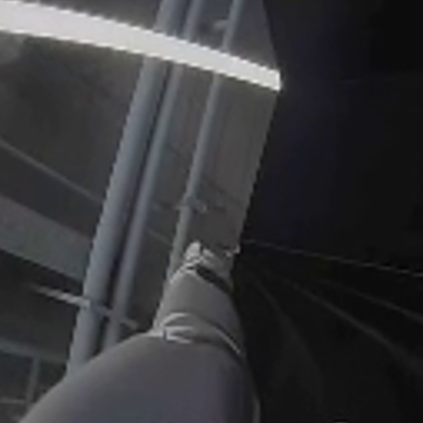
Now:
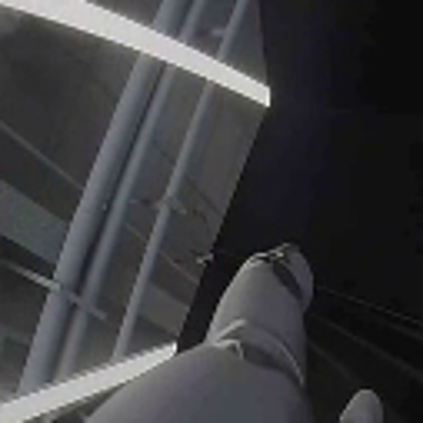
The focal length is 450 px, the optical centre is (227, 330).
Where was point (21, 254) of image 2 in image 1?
[49, 276]
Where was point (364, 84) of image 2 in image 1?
[375, 52]
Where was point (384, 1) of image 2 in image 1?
out of view
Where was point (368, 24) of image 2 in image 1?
out of view
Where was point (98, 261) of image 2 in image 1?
[125, 270]
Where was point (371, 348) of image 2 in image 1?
[410, 315]
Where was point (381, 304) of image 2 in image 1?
[415, 270]
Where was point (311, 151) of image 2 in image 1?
[328, 127]
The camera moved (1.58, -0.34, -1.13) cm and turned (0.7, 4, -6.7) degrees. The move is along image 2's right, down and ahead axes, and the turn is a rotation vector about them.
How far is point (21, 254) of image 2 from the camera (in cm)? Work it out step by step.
Same point in image 1: (49, 276)
Lens distortion: too large to triangulate
Estimated depth ≈ 235.6 cm
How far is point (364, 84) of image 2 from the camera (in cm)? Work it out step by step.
Same point in image 1: (375, 52)
Lens distortion: too large to triangulate
Estimated depth ≈ 142.7 cm
